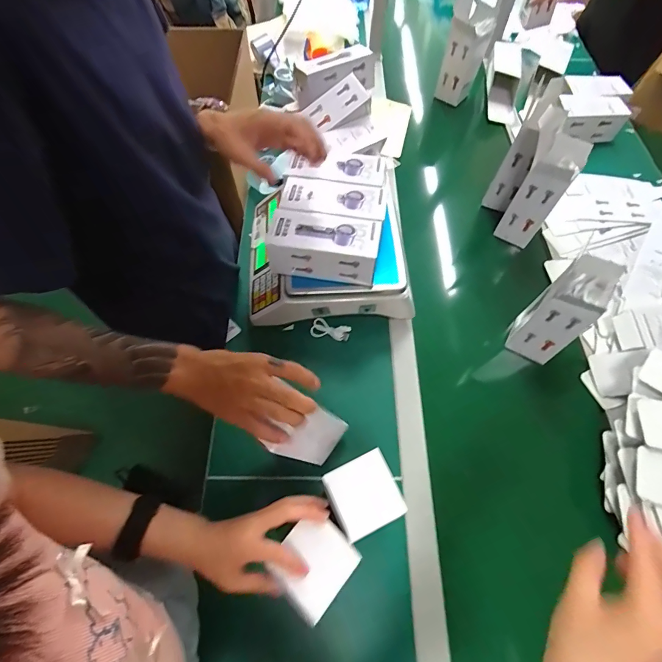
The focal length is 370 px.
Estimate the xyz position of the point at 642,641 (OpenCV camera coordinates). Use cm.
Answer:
(19.8, 19.7, 23.3)

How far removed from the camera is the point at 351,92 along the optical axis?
77.3 cm

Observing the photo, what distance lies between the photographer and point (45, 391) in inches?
50.99

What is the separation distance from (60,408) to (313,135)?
138.8 cm

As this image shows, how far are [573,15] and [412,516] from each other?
5.067ft

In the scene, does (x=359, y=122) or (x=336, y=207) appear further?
(x=359, y=122)

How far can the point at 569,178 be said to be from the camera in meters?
0.631

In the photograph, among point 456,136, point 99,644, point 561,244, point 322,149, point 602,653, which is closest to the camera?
point 99,644

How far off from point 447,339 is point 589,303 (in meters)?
0.652

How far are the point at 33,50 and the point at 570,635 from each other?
0.560 meters

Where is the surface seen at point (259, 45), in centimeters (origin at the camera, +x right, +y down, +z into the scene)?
(-19.8, -79.7, 102.4)

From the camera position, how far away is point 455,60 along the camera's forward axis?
2.943ft

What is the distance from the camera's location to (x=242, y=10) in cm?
148.8

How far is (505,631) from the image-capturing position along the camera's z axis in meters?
0.565

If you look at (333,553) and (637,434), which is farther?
(637,434)

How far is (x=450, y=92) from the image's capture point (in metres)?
0.965

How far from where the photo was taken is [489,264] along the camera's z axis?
891 mm

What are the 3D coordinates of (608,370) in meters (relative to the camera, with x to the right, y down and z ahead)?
(0.471, 0.068, 0.622)

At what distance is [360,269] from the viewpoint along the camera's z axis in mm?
546

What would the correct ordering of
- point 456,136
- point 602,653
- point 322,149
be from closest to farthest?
1. point 602,653
2. point 322,149
3. point 456,136

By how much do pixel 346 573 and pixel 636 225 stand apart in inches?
35.02

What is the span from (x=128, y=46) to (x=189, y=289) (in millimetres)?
303
